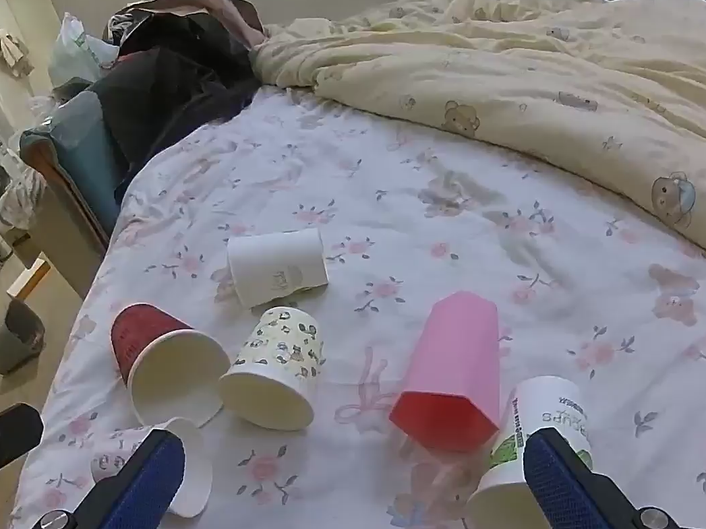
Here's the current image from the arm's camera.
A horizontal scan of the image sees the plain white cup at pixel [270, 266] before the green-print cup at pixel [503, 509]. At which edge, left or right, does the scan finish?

right

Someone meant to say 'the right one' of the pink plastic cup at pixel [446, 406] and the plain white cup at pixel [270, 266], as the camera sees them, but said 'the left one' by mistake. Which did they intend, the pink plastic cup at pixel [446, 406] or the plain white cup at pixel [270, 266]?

the pink plastic cup

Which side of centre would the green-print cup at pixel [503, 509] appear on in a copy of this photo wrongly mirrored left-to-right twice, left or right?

right

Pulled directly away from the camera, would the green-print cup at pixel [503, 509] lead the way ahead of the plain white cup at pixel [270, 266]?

no

